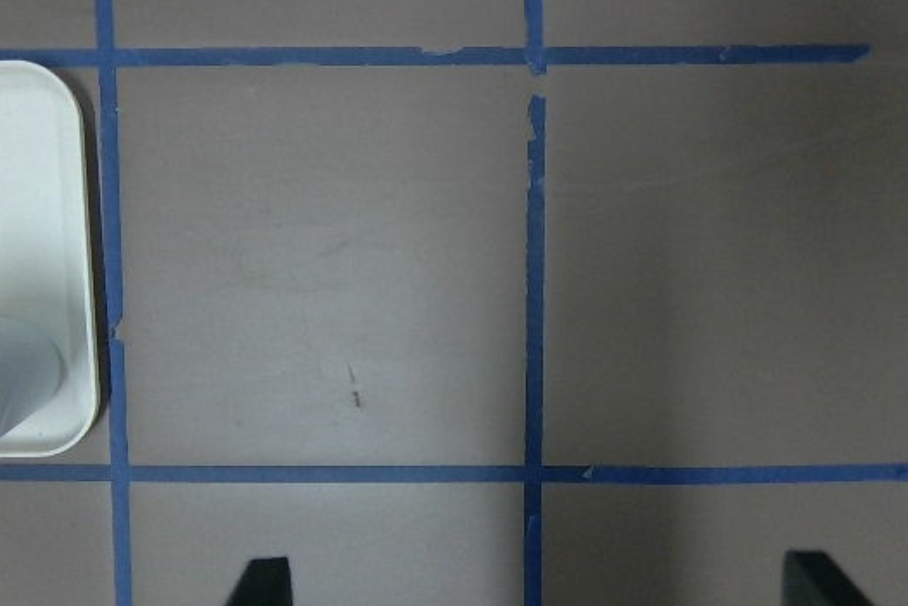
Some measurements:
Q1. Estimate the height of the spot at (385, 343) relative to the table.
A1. It's 0 mm up.

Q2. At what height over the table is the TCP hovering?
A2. I'd estimate 303 mm.

